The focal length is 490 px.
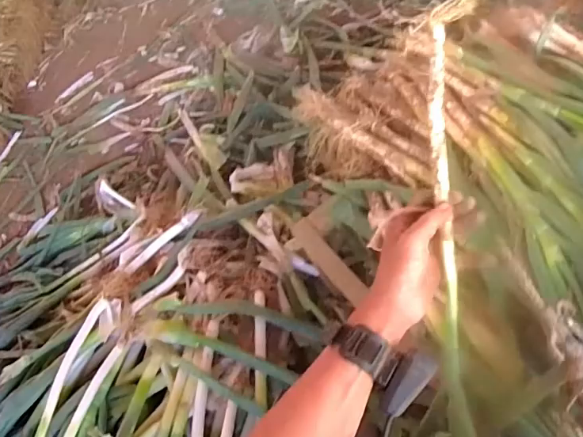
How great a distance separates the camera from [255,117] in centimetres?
135.2

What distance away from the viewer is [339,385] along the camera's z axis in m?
0.42

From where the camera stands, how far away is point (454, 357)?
20.30 inches

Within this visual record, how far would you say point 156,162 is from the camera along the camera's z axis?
140.3cm

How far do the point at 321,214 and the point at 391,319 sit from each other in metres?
0.40

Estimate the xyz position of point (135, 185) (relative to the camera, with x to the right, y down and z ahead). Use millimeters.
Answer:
(-474, -86, 1393)

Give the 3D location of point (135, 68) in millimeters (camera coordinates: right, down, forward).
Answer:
(-618, -511, 1690)

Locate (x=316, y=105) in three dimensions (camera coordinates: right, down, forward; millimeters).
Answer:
(39, -199, 856)

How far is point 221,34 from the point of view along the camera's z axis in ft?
5.59

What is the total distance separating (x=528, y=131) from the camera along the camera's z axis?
608mm

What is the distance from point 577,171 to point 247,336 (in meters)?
0.66

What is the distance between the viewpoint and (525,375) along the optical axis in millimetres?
550

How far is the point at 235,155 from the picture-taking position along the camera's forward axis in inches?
54.52

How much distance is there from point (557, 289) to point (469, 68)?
39.2 centimetres

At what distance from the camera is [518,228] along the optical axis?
0.57 m
